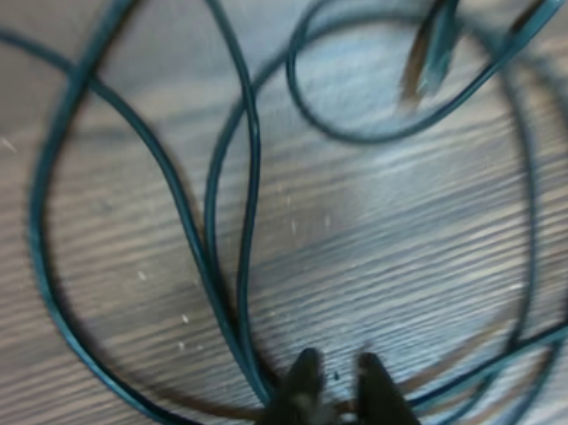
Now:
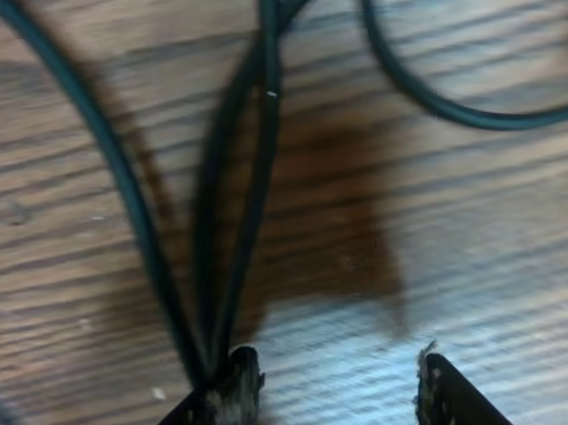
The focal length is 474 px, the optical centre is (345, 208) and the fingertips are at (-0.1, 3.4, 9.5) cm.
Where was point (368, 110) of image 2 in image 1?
[299, 138]
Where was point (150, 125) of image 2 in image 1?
[182, 154]
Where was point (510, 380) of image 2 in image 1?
[399, 298]
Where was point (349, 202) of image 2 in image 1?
[292, 191]
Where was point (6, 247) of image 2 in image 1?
[99, 230]
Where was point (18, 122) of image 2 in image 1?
[107, 156]
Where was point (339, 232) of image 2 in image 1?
[288, 209]
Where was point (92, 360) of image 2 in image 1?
[145, 298]
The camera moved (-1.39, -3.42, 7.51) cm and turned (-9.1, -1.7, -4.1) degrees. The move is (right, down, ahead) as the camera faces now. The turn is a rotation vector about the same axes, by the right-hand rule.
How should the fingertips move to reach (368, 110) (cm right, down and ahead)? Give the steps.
Same point in image 1: (299, 138)
Lens distortion: small
With the camera's turn undone = (299, 138) rotated by (9.1, 1.7, 4.1) degrees = (320, 56)
Shift in y = 56 - 110 = -54 px
Pixels from centre = 56 - 208 = -152 px
Depth = (focal length · move down - pixels from centre · move ahead) / shift = (474 · (-3.42) - (-152) · 7.51) / (-54) = (-1621.08 - (-1141.52)) / (-54) = -479.56 / (-54) = 8.9 cm
Right of the camera = (x - centre x) · depth / focal length = (368 - 345) · 8.9 / 474 = 0.4 cm
Down from the camera = (y - centre y) · depth / focal length = (110 - 208) · 8.9 / 474 = -1.8 cm
From the fingertips = (right, down, depth) - fingertips = (0.4, -1.8, 8.9) - (-0.1, 3.4, 9.5) = (0.5, -5.2, -0.6) cm
Would closing now pinch that exact spot? no
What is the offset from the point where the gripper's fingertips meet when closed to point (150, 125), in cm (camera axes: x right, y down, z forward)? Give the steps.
Same point in image 1: (182, 154)
Lens distortion: small
With the camera's turn undone = (182, 154) rotated by (9.1, 1.7, 4.1) degrees = (200, 65)
Shift in y = 65 - 125 = -60 px
Pixels from centre = 65 - 208 = -143 px
Depth = (focal length · move down - pixels from centre · move ahead) / shift = (474 · (-3.42) - (-143) · 7.51) / (-60) = (-1621.08 - (-1073.93)) / (-60) = -547.15 / (-60) = 9.1 cm
Right of the camera = (x - centre x) · depth / focal length = (150 - 345) · 9.1 / 474 = -3.7 cm
Down from the camera = (y - centre y) · depth / focal length = (125 - 208) · 9.1 / 474 = -1.6 cm
From the fingertips = (right, down, depth) - fingertips = (-3.7, -1.6, 9.1) - (-0.1, 3.4, 9.5) = (-3.6, -5.0, -0.4) cm
Would closing now pinch that exact spot? no
